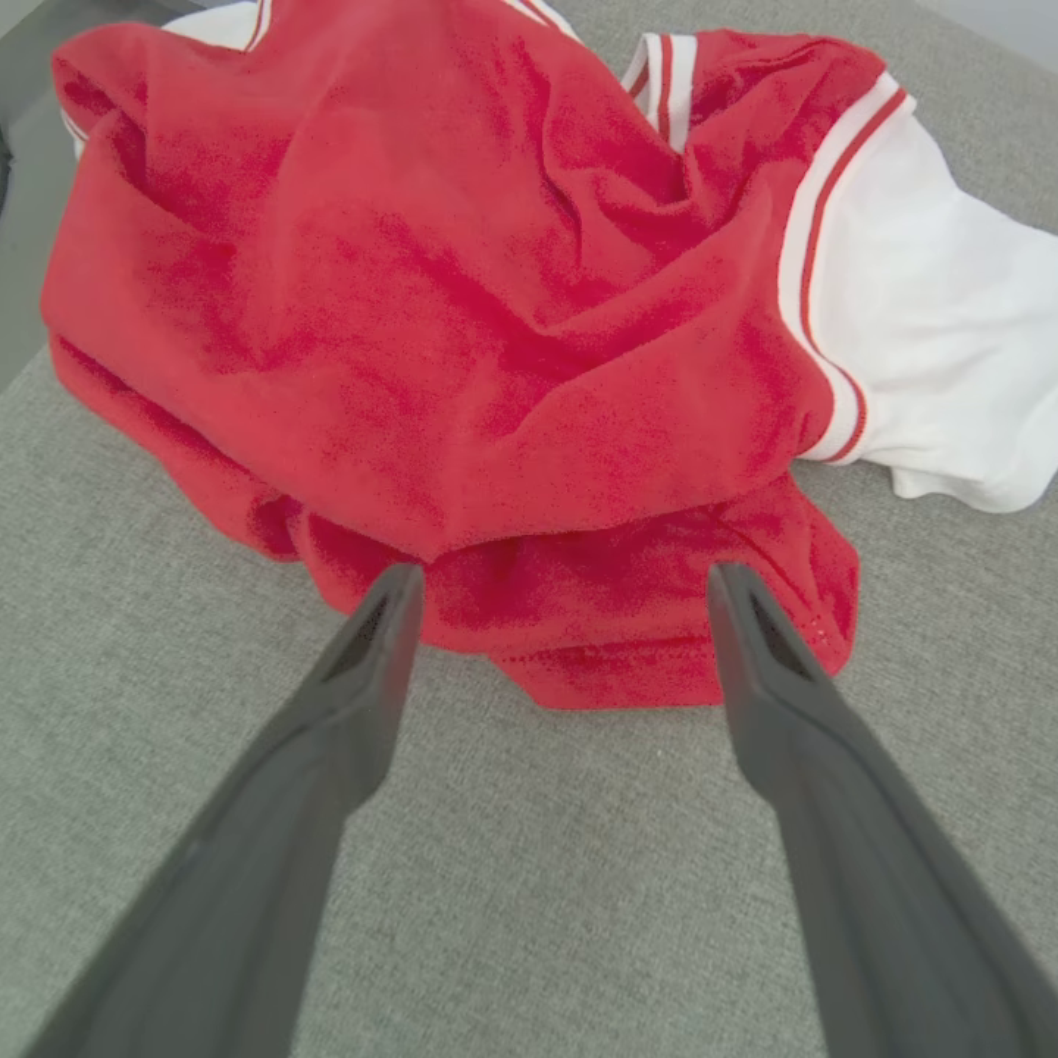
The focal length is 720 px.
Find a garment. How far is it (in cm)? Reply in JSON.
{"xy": [479, 288], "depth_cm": 16.4}
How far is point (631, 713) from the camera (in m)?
0.17
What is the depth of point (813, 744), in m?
0.07
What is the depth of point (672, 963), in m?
0.16
